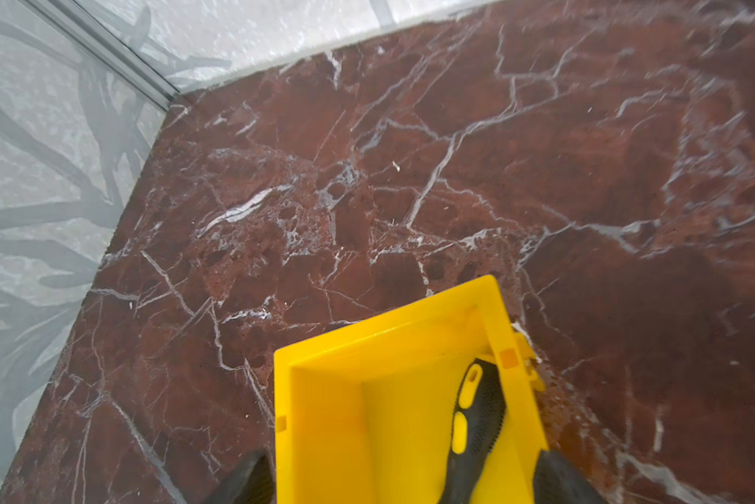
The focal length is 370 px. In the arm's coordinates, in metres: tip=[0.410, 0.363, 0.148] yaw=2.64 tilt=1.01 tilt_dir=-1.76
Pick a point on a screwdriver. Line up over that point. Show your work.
Screwdriver: pixel (474, 438)
Going straight down, the gripper lands at: (501, 458)
Error right in the picture ≈ -0.008 m
Error up in the picture ≈ 0.009 m
Picture right, in the arm's axes = (cos(yaw), sin(yaw)) = (cos(2.64), sin(2.64)) = (-0.877, 0.481)
Picture up, in the arm's axes = (-sin(yaw), cos(yaw)) = (-0.481, -0.877)
Move = error right × picture right + error up × picture up = -0.008 × (-0.877, 0.481) + 0.009 × (-0.481, -0.877) = (0.003, -0.012) m
Goal = tip + move = (0.410, 0.363) + (0.003, -0.012) = (0.413, 0.351) m
Length of the move = √(0.003² + (-0.012)²) = 0.012 m
Lined up to begin with (within 0.02 m)? 0.012 < 0.02, so yes
